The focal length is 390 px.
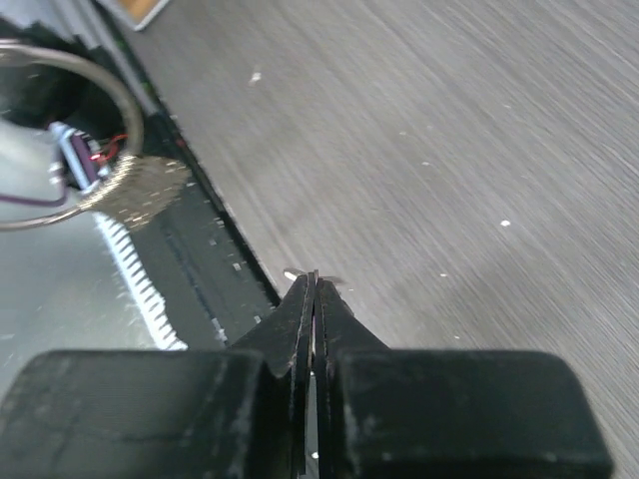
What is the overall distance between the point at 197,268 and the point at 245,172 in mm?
107

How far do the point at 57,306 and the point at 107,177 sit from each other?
0.520ft

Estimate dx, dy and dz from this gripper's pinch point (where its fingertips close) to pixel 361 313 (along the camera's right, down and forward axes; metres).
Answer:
(0.037, 0.045, 0.180)

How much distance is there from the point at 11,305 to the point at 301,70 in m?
0.44

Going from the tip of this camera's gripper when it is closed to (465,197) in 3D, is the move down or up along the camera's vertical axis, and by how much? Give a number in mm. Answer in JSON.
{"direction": "up", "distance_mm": 52}

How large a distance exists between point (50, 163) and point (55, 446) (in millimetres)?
559

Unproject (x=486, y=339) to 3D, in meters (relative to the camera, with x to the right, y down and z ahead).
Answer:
(0.126, 0.077, 0.296)

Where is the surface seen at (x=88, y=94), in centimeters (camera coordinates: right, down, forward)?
(-22.7, -14.1, 37.7)

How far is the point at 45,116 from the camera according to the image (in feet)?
1.12

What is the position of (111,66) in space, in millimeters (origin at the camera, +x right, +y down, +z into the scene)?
(-249, -205, 459)

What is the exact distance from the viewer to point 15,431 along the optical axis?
1.19 inches

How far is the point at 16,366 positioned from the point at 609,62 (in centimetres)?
65.5

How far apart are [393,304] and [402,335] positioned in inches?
1.01

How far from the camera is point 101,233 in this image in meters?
0.43

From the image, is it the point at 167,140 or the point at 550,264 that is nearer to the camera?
the point at 550,264

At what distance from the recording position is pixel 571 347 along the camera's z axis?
277 millimetres

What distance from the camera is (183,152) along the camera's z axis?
413mm

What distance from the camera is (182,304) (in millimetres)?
384

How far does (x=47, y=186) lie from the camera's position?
475 mm

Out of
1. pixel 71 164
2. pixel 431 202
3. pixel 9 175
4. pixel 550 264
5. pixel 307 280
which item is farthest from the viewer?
pixel 9 175

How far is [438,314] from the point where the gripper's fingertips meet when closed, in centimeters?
19.1

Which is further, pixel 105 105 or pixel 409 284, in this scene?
pixel 105 105

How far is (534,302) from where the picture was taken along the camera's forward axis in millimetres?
288

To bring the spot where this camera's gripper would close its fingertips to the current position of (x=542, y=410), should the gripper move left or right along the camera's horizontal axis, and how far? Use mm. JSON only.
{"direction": "right", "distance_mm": 21}

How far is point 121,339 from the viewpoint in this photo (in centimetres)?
40.5

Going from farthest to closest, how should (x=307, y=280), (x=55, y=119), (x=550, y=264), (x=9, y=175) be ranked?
(x=9, y=175), (x=55, y=119), (x=550, y=264), (x=307, y=280)
